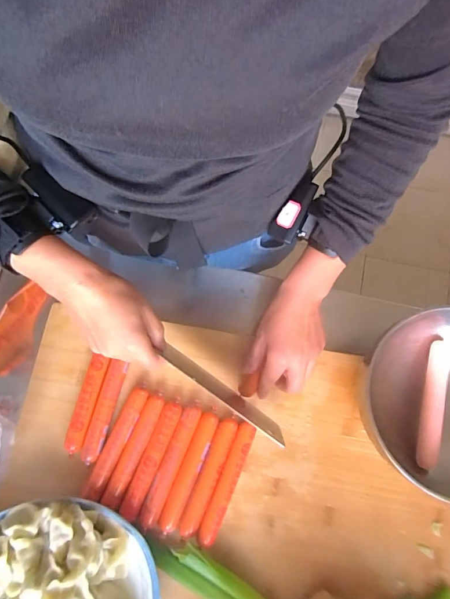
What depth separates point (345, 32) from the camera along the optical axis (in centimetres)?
20.3

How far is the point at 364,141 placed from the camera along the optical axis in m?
0.357

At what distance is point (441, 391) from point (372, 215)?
0.223 metres

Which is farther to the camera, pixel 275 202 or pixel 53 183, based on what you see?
pixel 275 202

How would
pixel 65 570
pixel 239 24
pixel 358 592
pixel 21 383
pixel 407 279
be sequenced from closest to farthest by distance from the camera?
pixel 239 24 → pixel 65 570 → pixel 358 592 → pixel 21 383 → pixel 407 279

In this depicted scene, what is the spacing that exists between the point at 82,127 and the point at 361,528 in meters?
0.489

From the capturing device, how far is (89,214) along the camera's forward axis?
34.9cm

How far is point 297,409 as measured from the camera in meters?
0.463

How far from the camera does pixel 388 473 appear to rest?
17.83 inches

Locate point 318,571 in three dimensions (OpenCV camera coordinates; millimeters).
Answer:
(104, 303, 421)

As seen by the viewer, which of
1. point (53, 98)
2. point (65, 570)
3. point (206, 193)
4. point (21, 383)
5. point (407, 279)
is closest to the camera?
point (53, 98)

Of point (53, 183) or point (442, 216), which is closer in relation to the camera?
point (53, 183)

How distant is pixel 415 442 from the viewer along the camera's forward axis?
43.7 cm

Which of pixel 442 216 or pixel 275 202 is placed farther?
pixel 442 216

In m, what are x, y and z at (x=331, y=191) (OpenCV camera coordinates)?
(0.107, -0.109, 0.385)

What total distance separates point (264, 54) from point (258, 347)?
0.304 metres

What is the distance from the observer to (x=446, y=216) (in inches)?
58.31

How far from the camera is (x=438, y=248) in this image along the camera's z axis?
147.1cm

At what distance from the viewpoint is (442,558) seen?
430 millimetres

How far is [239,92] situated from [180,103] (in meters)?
0.036

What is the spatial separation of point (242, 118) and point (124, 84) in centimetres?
7.1

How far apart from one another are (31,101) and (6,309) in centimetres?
33.6

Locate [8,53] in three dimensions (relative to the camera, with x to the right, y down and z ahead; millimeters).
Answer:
(-116, -132, 202)
